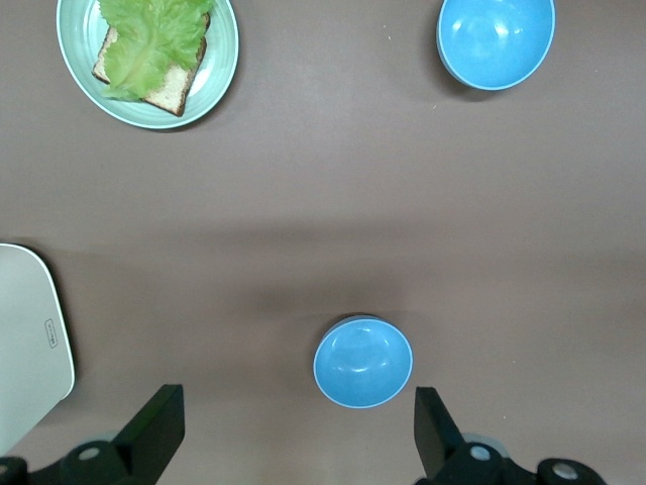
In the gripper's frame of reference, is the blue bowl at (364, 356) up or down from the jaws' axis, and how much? Down 131 millimeters
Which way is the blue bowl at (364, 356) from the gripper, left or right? Right
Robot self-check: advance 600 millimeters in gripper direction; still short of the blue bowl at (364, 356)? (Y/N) N
